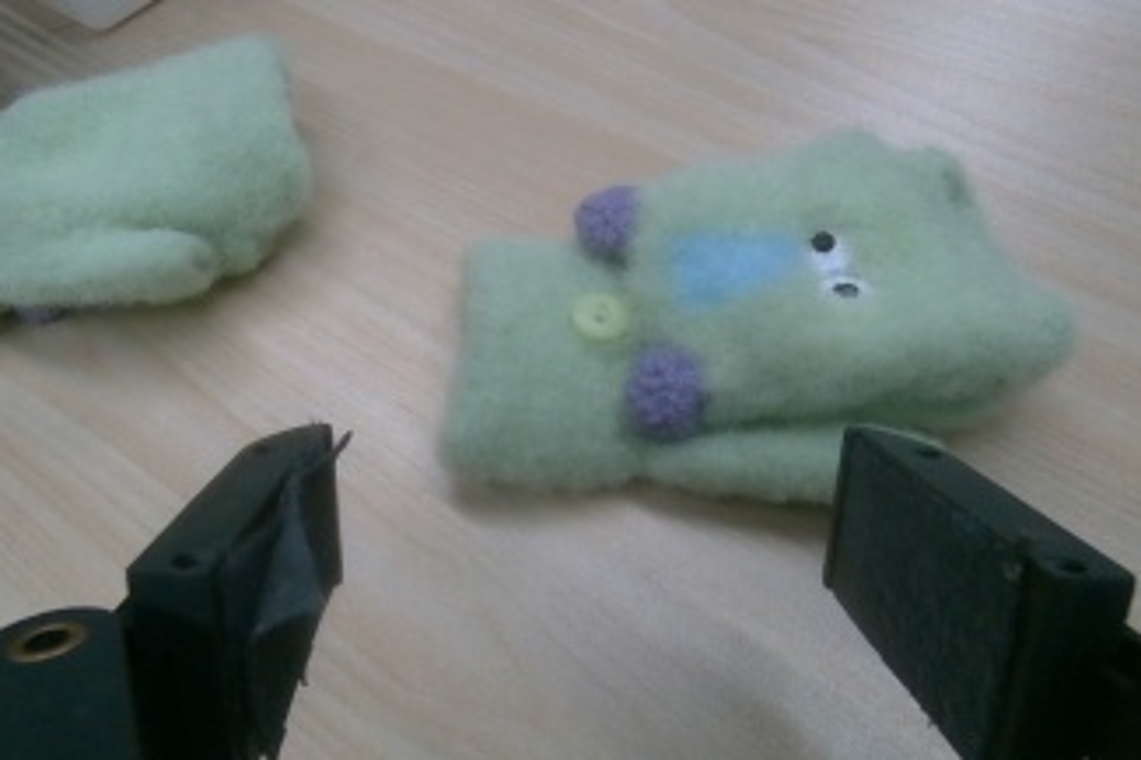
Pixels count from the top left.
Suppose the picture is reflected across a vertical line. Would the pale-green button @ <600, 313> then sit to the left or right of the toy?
right
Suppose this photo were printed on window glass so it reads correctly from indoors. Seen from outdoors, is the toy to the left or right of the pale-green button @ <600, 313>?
left
